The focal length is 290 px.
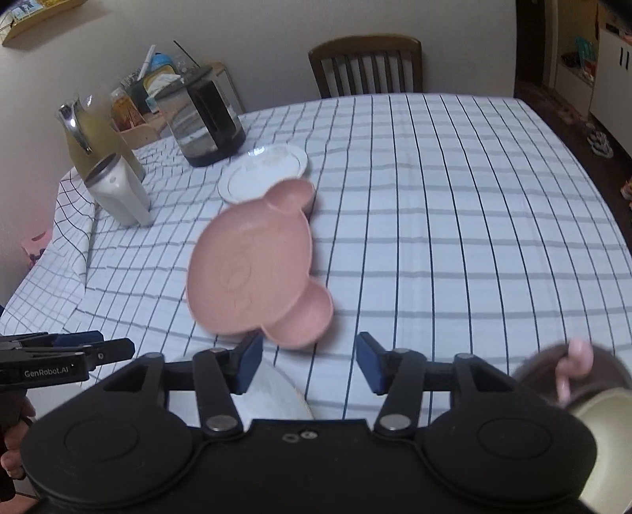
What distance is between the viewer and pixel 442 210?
0.339m

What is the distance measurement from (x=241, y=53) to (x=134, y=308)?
45.97 inches

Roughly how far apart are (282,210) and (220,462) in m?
0.360

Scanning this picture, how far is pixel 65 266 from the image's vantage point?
1.544 feet

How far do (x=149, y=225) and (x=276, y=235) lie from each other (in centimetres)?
27.8

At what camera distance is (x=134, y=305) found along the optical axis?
377 millimetres

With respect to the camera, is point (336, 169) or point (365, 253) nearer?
point (365, 253)

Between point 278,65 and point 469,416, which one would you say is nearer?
point 469,416

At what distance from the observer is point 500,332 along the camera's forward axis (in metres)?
0.240

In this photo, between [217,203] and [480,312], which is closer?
[480,312]

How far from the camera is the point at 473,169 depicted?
368 mm

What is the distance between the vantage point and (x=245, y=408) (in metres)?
0.248

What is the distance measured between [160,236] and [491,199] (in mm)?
509

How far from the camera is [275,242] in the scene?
0.367m

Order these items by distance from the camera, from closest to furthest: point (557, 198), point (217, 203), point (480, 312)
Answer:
point (480, 312), point (557, 198), point (217, 203)

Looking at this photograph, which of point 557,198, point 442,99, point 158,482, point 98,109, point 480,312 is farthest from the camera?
point 98,109

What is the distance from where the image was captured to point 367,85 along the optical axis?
1.059 m

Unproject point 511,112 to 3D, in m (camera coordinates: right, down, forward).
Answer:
(0.415, -0.325, 0.437)

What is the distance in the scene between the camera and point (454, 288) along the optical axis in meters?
0.280

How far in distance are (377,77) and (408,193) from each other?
3.185ft

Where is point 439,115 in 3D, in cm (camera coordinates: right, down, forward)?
(24.5, -29.5, 46.8)

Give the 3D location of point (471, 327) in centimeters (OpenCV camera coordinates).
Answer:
(15.7, 5.6, 25.2)

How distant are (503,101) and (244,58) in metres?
1.052
